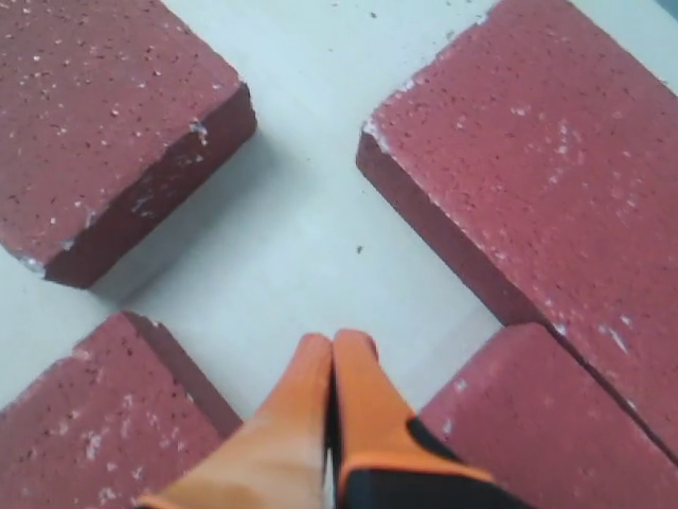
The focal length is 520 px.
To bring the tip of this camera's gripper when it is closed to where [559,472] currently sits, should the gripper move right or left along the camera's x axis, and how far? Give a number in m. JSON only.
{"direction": "right", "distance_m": 0.084}

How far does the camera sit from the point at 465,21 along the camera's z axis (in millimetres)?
290

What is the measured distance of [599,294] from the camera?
0.707 ft

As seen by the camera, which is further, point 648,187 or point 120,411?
point 648,187

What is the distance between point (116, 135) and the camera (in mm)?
212

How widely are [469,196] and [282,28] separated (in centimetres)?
14.3

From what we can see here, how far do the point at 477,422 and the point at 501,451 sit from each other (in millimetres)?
13

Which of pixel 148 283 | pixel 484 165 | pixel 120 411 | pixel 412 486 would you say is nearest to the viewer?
pixel 412 486

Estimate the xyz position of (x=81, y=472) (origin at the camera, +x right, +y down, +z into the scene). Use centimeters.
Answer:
(-9.2, 8.6, 18.9)

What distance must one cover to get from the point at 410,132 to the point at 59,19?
15.6 centimetres

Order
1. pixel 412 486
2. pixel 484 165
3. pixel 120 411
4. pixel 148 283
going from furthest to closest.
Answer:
1. pixel 148 283
2. pixel 484 165
3. pixel 120 411
4. pixel 412 486

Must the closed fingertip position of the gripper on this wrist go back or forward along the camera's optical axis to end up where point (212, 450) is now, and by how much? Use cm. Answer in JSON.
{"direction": "forward", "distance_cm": 7.1}

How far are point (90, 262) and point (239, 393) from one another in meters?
0.089

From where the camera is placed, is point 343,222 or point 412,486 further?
point 343,222

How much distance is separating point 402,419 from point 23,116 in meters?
0.205

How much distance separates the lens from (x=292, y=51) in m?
0.282

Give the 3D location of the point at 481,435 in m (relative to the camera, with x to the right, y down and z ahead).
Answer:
(0.055, 0.078, 0.201)

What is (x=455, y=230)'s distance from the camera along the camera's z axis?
0.736 feet

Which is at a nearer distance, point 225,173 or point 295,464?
point 295,464

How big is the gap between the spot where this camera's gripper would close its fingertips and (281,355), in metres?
0.133

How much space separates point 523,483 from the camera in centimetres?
19.7

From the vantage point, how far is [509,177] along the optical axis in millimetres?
226

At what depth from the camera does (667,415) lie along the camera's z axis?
0.667 ft

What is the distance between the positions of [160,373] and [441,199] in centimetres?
13.1

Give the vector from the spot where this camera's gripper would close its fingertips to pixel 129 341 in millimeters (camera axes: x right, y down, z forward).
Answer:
(-78, 10, 79)

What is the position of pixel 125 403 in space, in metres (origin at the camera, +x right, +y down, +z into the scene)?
(-0.078, 0.063, 0.194)

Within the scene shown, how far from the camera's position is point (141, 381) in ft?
0.643
